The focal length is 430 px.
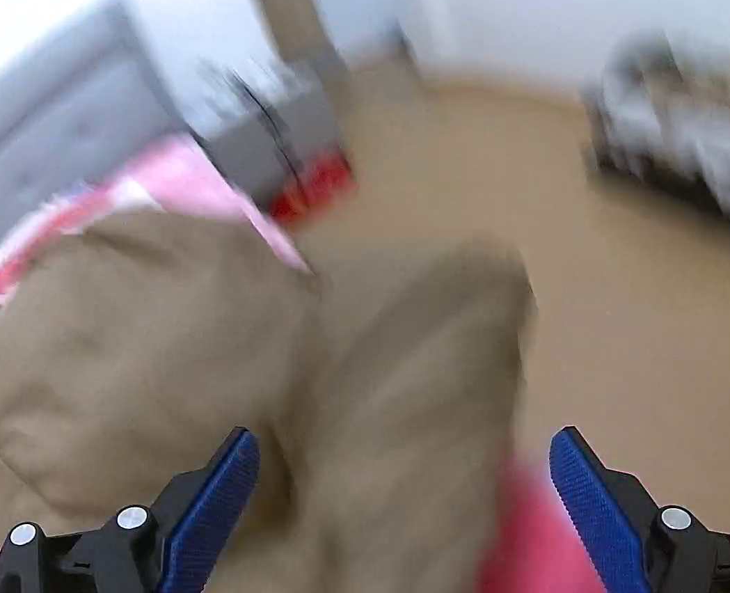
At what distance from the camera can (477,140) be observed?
1541 mm

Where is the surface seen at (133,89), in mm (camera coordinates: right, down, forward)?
(-846, -746, 1245)

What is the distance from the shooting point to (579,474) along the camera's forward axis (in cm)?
8.5

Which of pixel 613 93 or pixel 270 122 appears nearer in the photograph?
pixel 613 93

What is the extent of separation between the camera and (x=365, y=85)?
253.3cm

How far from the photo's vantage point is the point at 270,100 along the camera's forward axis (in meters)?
1.369

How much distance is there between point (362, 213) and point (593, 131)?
3.066 feet

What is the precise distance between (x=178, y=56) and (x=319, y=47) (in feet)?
6.668

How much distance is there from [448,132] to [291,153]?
652 mm

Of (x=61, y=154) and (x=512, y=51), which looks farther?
(x=512, y=51)

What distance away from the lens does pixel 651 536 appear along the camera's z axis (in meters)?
0.058

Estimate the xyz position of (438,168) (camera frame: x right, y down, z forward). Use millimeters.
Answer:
(253, -457, 1463)

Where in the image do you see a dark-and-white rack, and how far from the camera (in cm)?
[705,152], 76.6 cm

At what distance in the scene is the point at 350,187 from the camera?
1570 millimetres

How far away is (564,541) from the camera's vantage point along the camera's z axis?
6.47 inches

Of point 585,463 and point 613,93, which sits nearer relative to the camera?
point 585,463

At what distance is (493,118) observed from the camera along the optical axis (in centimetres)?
165.0

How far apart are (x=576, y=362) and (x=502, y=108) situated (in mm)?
1361
